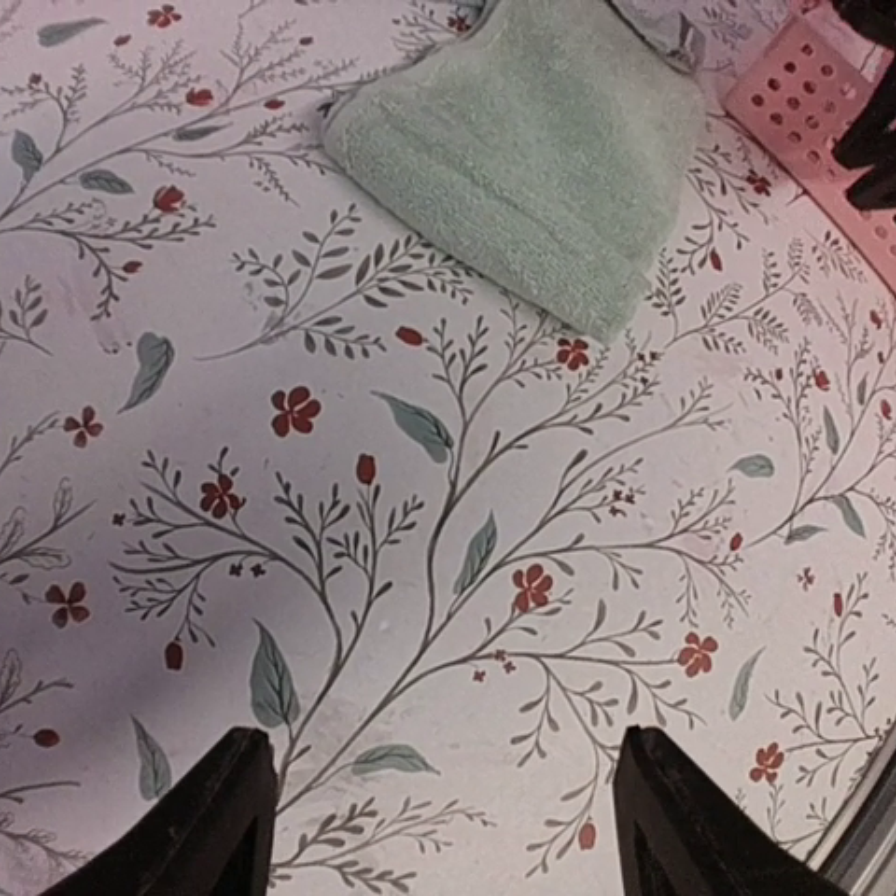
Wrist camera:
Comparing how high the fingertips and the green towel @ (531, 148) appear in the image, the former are lower.
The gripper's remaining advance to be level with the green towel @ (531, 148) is 190 mm.
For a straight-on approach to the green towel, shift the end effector 33 mm right and 91 mm up.
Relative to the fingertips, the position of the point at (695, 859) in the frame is lower.
